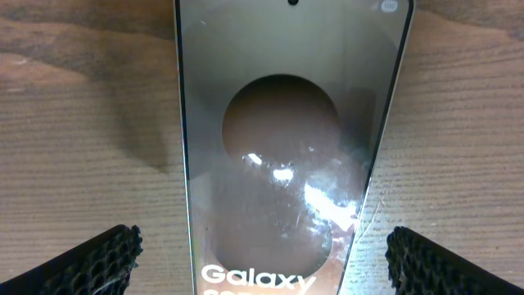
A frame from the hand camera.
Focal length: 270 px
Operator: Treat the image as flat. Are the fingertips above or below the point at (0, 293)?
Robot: In the image, the fingertips are above the point at (0, 293).
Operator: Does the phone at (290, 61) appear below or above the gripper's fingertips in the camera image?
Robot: In the camera image, the phone at (290, 61) is above the gripper's fingertips.
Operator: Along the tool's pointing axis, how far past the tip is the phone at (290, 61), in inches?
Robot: The approach-axis offset between the TCP and the phone at (290, 61) is 1.0 in.
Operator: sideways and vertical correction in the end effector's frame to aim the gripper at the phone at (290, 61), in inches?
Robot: Aligning the claw with the phone at (290, 61) in the tool frame takes 0.4 in to the right and 2.3 in up.
